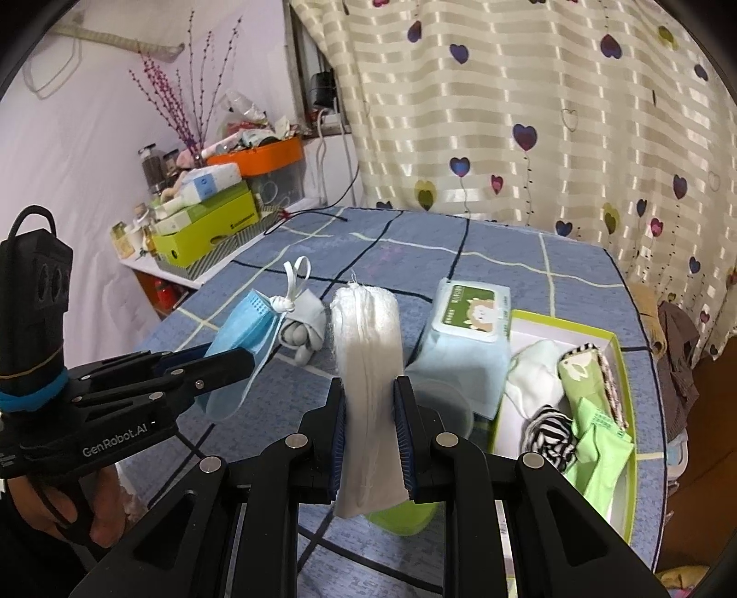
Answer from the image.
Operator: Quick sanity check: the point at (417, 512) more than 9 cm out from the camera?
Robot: Yep
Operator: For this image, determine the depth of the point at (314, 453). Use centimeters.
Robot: 7.5 cm
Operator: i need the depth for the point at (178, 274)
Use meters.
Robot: 0.565 m
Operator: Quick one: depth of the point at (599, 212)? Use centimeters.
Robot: 48.3 cm
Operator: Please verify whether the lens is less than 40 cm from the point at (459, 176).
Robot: Nope
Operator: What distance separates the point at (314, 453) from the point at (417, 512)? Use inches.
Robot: 4.7 in
